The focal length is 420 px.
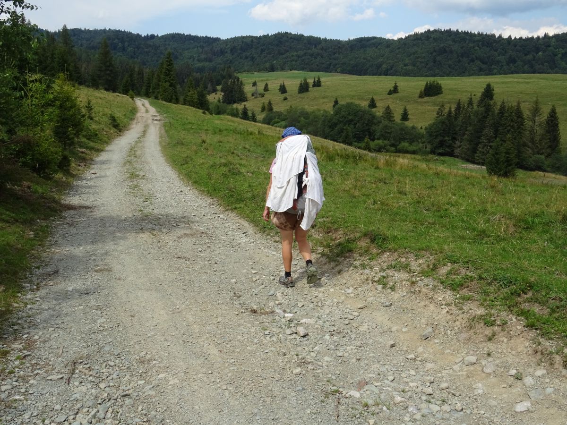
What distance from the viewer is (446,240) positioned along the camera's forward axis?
23.3ft

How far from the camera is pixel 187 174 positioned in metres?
17.0

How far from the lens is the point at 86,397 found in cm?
384

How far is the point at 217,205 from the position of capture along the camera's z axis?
39.7 ft

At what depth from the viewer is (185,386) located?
404cm

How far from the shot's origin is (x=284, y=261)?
6586 millimetres

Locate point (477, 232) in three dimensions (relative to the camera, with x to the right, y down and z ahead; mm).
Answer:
(3602, 373, 7734)

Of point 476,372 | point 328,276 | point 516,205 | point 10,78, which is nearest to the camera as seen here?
point 476,372

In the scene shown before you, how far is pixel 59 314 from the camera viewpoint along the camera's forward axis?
17.9 ft

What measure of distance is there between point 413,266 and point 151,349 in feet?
12.7

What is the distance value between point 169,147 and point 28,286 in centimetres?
2049

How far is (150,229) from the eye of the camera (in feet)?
31.8

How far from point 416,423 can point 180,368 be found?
235cm

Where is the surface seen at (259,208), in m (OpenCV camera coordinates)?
(-0.62, -0.09, 10.82)

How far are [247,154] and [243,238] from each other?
1326cm

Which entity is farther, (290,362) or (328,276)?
(328,276)

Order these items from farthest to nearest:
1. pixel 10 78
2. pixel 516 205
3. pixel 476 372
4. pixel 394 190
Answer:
pixel 394 190 → pixel 516 205 → pixel 10 78 → pixel 476 372

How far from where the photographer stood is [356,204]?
10281 millimetres

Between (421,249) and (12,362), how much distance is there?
18.3 ft

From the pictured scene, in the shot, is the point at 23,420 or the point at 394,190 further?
the point at 394,190

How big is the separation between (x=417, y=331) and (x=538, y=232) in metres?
4.39

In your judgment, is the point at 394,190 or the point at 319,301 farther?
the point at 394,190

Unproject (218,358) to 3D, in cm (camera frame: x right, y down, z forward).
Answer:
(-71, 159, 453)
